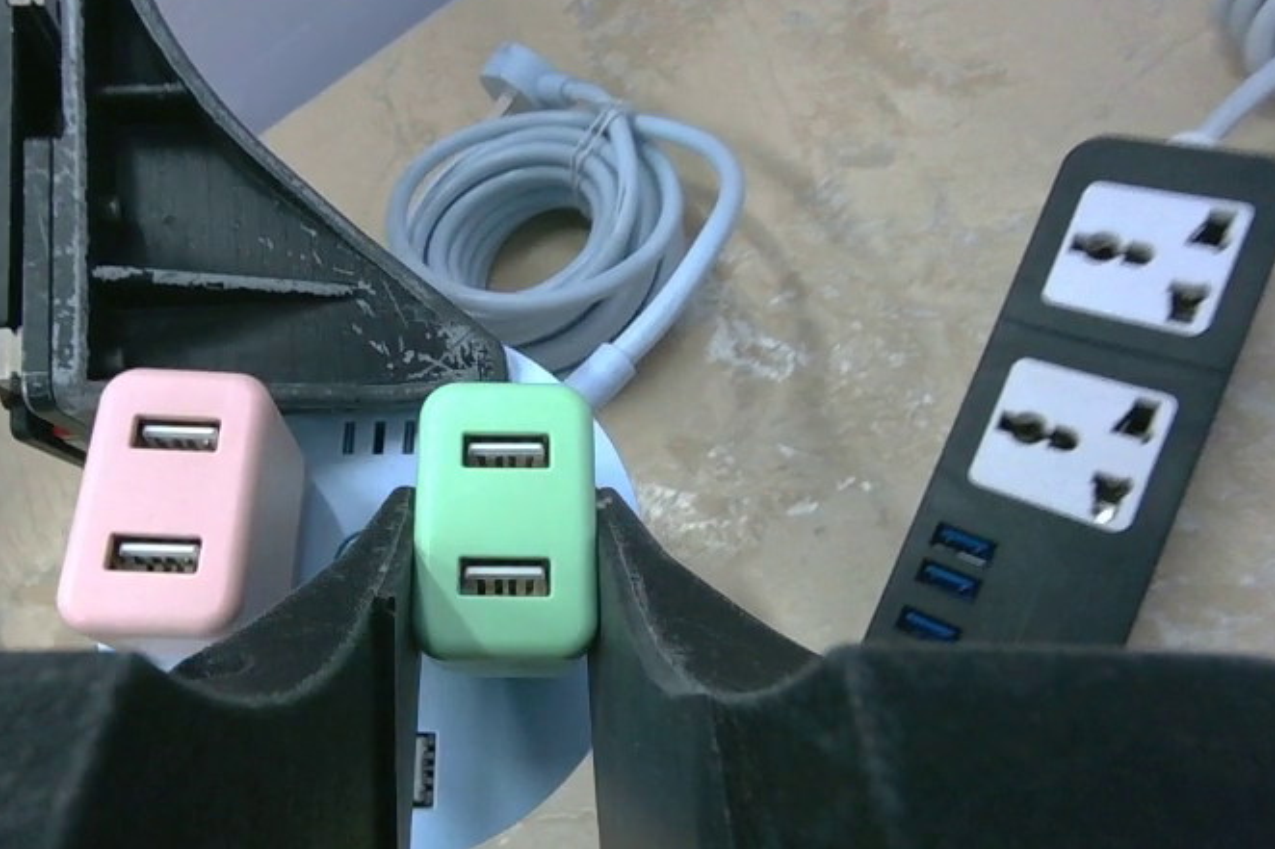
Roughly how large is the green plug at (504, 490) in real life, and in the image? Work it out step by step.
True span ≈ 4.1 cm
Edge pixels: (504, 384), (504, 674)
Span in pixels = 674 − 384 = 290 px
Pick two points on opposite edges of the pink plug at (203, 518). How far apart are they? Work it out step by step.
True span ≈ 3.4 cm
Edge pixels: (79, 494), (298, 537)
Span in pixels = √((298 − 79)² + (537 − 494)²) = 223 px
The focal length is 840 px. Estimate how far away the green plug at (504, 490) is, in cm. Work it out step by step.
Depth = focal length × true span / span in pixels = 840 × 4.1 / 290 = 11.9 cm
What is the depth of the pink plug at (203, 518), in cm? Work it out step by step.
Depth = focal length × true span / span in pixels = 840 × 3.4 / 223 = 12.8 cm
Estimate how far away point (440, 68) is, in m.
0.394
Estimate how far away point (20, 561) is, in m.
0.385
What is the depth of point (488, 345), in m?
0.164
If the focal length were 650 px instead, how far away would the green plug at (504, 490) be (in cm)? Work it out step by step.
Depth = focal length × true span / span in pixels = 650 × 4.1 / 290 = 9.2 cm
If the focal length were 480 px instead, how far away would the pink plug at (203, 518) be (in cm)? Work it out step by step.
Depth = focal length × true span / span in pixels = 480 × 3.4 / 223 = 7.3 cm
